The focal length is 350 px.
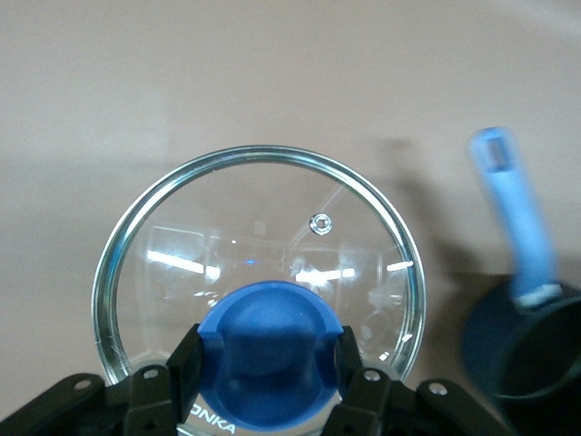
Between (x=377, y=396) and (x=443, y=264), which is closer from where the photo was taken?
(x=377, y=396)

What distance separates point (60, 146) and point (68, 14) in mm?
131

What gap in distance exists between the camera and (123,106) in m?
0.363

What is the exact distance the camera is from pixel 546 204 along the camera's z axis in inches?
15.22

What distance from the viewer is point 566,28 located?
36.3 cm

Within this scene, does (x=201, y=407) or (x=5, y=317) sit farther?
(x=5, y=317)

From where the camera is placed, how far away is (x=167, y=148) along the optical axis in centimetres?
37.0

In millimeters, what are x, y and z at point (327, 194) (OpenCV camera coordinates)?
(32, -26, 338)

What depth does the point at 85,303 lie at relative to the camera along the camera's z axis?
0.390 m

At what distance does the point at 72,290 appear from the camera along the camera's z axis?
0.388 m

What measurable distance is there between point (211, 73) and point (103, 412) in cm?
33.3

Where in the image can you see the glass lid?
(254, 227)

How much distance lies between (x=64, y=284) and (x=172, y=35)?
292 millimetres

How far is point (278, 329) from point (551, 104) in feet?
1.320

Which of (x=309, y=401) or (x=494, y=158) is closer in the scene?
(x=309, y=401)

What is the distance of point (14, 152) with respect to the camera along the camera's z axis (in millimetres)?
366

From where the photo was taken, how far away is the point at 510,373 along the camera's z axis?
39.6 cm

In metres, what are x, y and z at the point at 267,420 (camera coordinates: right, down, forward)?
(-0.010, 0.076, 0.134)
